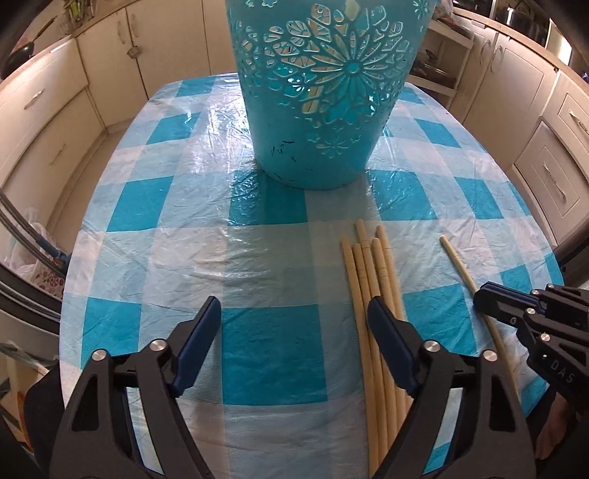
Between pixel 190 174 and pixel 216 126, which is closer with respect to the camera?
pixel 190 174

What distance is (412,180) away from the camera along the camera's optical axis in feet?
0.601

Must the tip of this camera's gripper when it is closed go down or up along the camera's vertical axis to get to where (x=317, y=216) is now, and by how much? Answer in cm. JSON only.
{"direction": "up", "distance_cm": 5.1}

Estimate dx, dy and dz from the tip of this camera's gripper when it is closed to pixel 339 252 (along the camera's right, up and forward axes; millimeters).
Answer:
(31, 26, 13)

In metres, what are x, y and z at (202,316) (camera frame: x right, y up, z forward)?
(-0.040, -0.035, 0.092)

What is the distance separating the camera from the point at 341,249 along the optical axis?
145mm

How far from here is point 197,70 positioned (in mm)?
772

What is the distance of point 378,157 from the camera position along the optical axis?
0.643 ft

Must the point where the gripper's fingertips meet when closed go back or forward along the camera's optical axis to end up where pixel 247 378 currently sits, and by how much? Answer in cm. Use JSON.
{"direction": "back", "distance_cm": 2.8}

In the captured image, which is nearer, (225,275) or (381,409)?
(381,409)

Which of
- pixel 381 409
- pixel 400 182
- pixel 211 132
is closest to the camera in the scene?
pixel 381 409

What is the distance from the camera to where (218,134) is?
0.204m

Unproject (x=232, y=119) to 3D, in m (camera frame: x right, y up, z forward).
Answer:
(-0.066, 0.131, 0.217)

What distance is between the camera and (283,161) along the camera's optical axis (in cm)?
15.0

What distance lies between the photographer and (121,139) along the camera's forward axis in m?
0.205

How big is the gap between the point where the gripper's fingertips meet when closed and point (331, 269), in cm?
3.0

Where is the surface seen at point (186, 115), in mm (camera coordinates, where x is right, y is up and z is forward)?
(-129, 150, 223)

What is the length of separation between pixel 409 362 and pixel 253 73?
15.4 centimetres

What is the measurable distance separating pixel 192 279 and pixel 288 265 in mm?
61

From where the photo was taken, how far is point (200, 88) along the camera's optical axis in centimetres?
25.9

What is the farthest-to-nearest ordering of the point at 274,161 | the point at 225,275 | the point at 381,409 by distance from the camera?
the point at 274,161 → the point at 225,275 → the point at 381,409

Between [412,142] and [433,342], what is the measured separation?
22.6 cm

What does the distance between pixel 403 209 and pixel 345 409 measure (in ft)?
0.486

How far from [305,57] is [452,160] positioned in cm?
22.3

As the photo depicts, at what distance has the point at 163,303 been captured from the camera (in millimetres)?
120

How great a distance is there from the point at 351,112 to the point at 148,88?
123.2 centimetres

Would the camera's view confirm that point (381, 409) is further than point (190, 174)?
No
